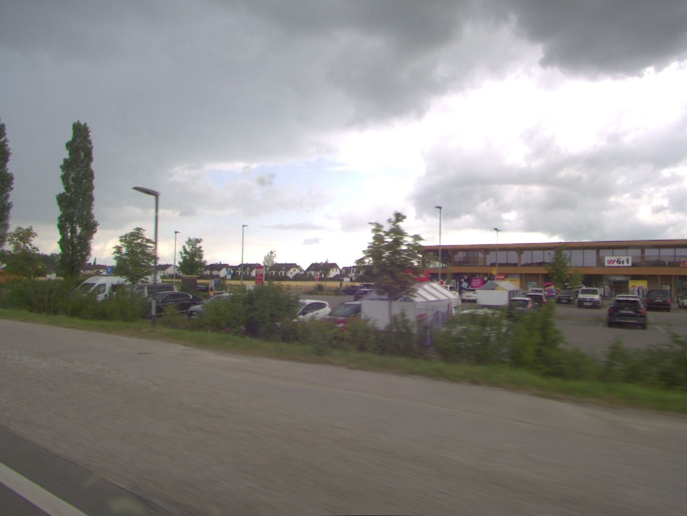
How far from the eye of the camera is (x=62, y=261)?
45275 millimetres

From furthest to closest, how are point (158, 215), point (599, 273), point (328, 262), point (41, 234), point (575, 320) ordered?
point (328, 262)
point (599, 273)
point (41, 234)
point (575, 320)
point (158, 215)

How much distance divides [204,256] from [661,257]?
210ft

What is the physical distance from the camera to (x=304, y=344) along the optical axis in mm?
12595

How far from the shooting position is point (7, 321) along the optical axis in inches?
603

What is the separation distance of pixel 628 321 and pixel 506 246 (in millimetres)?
47223

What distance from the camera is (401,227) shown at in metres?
14.6

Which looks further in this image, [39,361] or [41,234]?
[41,234]

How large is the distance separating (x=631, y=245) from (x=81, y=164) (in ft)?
230

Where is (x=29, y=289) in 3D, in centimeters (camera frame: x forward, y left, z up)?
(2448, 1741, -168)

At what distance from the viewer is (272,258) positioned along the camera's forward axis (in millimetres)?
67937

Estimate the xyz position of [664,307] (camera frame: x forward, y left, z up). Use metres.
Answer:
(35.92, -28.61, -4.23)

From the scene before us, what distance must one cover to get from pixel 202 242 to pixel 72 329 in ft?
151

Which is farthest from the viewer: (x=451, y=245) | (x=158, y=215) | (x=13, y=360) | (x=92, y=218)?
(x=451, y=245)

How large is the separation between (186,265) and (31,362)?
50445 millimetres

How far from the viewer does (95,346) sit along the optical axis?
998 centimetres

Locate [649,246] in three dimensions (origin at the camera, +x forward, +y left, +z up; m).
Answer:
(58.50, -44.31, 1.59)

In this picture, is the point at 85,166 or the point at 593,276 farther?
the point at 593,276

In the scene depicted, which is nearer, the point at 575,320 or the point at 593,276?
the point at 575,320

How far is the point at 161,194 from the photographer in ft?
43.3

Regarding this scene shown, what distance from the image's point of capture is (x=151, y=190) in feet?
41.8

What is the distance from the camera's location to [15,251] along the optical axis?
29038 millimetres

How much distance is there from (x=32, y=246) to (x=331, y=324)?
26.0 m
